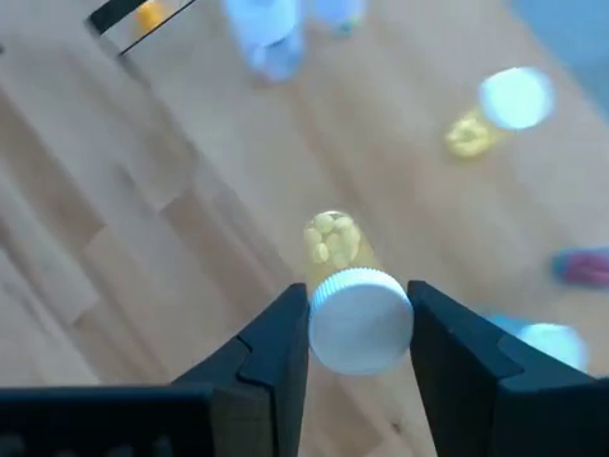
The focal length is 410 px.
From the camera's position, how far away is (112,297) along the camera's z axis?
1.242 feet

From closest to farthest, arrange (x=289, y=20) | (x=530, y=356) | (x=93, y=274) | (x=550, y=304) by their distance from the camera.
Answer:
(x=530, y=356), (x=289, y=20), (x=550, y=304), (x=93, y=274)

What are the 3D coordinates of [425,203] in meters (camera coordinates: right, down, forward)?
(0.070, -0.014, 0.234)

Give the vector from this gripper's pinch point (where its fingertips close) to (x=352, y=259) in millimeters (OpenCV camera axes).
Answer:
(4, -7, 52)

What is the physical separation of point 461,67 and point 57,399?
0.851 feet

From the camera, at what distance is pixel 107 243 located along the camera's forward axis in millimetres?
383

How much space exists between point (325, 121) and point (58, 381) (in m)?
0.333

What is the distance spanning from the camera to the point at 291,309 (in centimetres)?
8.8

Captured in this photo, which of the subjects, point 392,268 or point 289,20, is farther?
point 392,268

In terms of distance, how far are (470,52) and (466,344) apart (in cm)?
22.4

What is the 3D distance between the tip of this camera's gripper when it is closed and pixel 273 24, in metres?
0.137

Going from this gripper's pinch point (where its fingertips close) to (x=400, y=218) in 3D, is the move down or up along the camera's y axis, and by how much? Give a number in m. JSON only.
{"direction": "up", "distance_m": 0.024}

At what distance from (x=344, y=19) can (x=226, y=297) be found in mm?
251

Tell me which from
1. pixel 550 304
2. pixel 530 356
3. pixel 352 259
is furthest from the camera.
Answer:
pixel 550 304

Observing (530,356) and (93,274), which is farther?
(93,274)

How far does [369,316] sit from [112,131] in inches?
14.61

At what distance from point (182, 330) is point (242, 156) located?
20.8cm

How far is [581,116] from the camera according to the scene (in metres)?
0.232

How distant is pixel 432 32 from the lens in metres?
0.244

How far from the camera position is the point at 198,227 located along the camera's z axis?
1.254 ft

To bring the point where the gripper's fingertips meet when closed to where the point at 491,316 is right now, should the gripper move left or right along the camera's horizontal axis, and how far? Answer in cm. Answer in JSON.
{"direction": "right", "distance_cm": 8.7}

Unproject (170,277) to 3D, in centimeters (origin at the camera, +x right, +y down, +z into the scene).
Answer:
(-12.1, 4.4, 37.9)

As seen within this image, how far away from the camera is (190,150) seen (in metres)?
0.388

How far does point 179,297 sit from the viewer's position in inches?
14.87

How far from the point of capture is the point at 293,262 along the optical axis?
23.0cm

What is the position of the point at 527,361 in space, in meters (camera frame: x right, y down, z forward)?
(0.036, 0.021, 0.064)

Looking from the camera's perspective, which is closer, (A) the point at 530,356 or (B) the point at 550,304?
(A) the point at 530,356
